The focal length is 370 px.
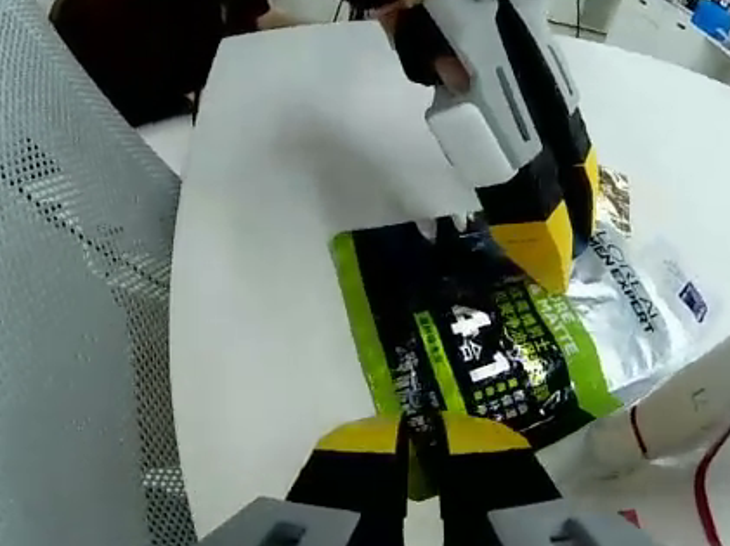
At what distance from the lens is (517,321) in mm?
143

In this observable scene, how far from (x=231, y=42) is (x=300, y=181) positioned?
250mm

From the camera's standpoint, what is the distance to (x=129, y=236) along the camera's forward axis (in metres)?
0.171

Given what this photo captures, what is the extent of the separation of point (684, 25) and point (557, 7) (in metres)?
1.338

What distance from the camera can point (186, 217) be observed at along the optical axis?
179 mm

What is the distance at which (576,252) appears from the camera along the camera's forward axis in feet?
0.534

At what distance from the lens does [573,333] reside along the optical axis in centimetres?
13.9

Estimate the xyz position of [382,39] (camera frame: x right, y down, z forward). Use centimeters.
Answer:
(0.9, -22.9, 30.9)

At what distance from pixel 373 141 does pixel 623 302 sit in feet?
0.553

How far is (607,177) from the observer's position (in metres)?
0.205

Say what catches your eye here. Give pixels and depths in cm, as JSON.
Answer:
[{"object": "green sachet", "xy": [474, 347], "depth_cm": 13.8}]

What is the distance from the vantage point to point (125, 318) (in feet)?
0.503

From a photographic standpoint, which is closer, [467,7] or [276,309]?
[467,7]

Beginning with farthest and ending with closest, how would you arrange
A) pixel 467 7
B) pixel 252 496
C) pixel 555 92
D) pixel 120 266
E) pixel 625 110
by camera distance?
pixel 625 110 > pixel 120 266 > pixel 555 92 > pixel 252 496 > pixel 467 7

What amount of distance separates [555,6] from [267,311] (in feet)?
11.545

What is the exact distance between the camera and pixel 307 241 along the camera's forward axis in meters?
0.171

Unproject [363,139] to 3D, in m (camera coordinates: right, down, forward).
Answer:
(-0.003, -0.081, 0.214)
